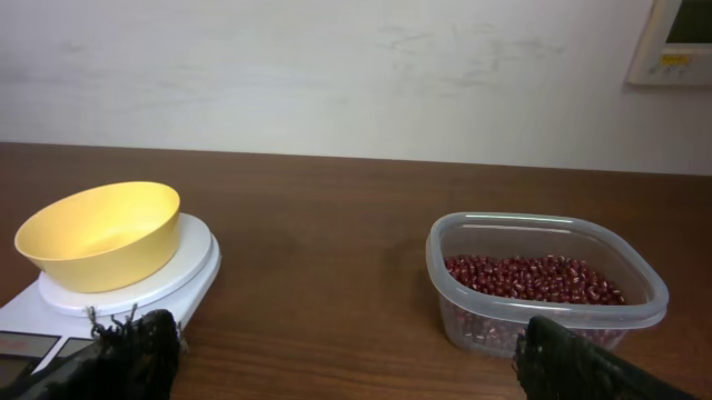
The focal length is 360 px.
Which way, left or right, should the bowl seen at [97, 239] be dragged across the image to reach the container seen at [485, 318]?
right
Horizontally in the photo, is the path from the container seen at [485, 318] to the scale seen at [46, 326] to the right or to the left?
left
To get the container seen at [485, 318] onto the bowl seen at [97, 239], is the required image direction down or up?
up
